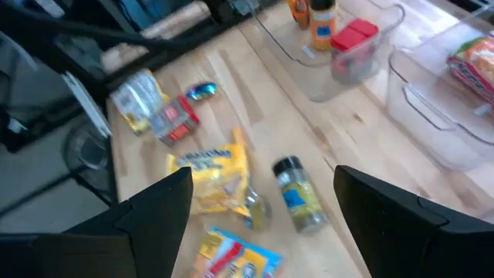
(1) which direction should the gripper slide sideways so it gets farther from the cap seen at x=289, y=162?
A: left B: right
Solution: A
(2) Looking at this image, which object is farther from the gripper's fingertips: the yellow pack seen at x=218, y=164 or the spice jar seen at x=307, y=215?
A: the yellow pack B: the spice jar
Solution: A
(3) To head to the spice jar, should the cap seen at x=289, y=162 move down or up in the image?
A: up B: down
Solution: B
